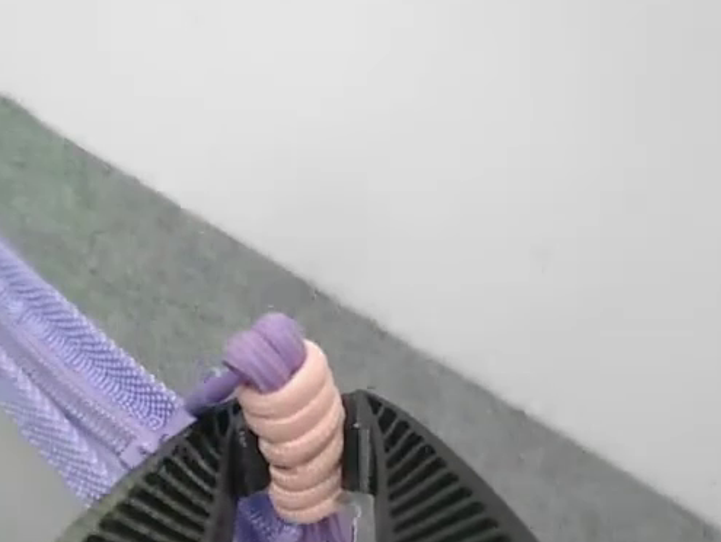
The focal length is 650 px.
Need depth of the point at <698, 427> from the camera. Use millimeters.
503 mm.

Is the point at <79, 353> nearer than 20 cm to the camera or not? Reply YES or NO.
YES.

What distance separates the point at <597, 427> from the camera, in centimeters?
52.6 cm.

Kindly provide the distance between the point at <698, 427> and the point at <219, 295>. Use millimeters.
376 mm.

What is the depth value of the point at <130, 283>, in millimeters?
441 mm.

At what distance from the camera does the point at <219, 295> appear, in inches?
18.5 in.

